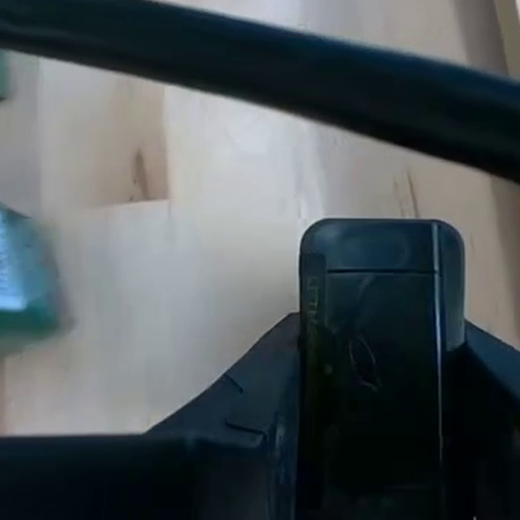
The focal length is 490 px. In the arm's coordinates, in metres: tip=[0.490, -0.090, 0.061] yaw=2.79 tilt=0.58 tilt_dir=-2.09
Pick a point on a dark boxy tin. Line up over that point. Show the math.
Dark boxy tin: at (380, 332)
Spot straight below the gripper: (378, 334)
Gap right in the image ≈ -0.004 m
Gap up in the image ≈ 0.000 m
Image right, in the arm's axes = (cos(yaw), sin(yaw)) = (cos(2.79), sin(2.79)) = (-0.939, 0.344)
Image up, in the arm's axes = (-sin(yaw), cos(yaw)) = (-0.344, -0.939)
Move = gap right × image right + gap up × image up = -0.004 × (-0.939, 0.344) + 0.000 × (-0.344, -0.939) = (0.004, -0.001) m
Goal = tip + move = (0.490, -0.090) + (0.004, -0.001) = (0.494, -0.091) m
Distance to move = √(0.004² + (-0.001)²) = 0.004 m
Lined up already (within 0.02 m)? 0.004 < 0.02, so yes
